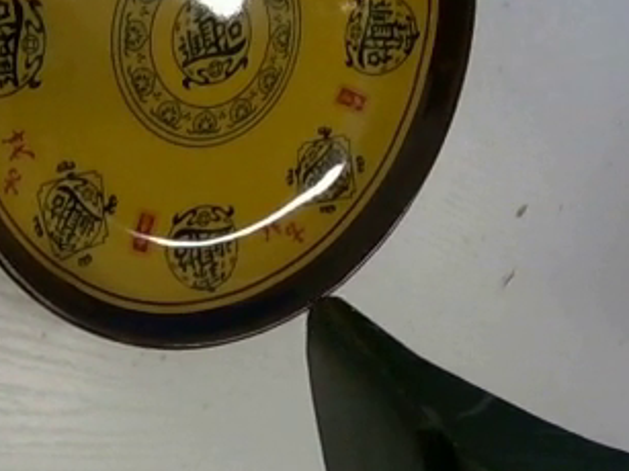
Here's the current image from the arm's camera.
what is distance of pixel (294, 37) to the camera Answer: Around 20.8cm.
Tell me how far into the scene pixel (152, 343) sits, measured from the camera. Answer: Around 19.4cm.
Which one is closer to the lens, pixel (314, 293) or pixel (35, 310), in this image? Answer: Pixel (35, 310).
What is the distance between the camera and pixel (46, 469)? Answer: Around 20.4cm.
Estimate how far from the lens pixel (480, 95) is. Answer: Around 27.0cm.
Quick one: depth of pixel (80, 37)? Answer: Around 16.9cm.
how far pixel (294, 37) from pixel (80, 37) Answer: Around 6.0cm.
